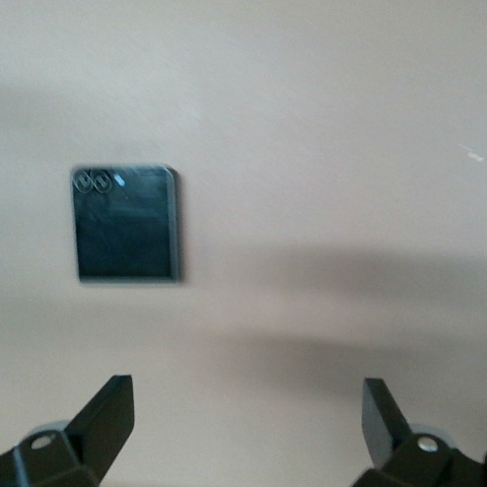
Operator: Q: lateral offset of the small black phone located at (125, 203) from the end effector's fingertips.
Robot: Left 95mm.
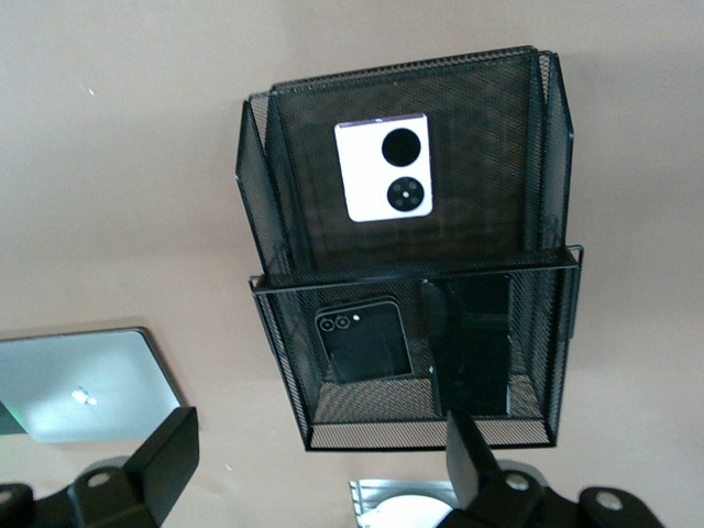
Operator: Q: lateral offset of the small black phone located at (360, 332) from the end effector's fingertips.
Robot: Right 17mm.
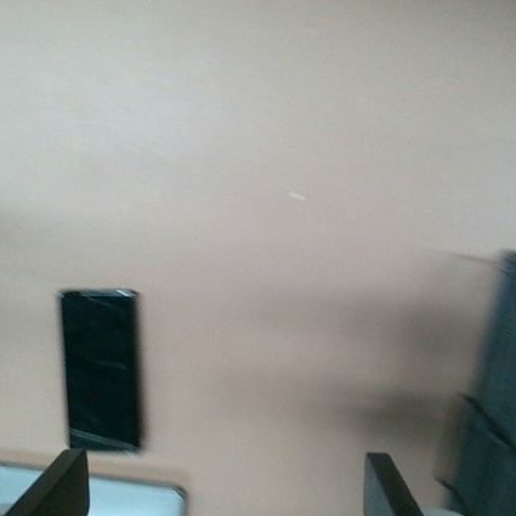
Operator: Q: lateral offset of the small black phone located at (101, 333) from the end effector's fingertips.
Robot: Left 135mm.
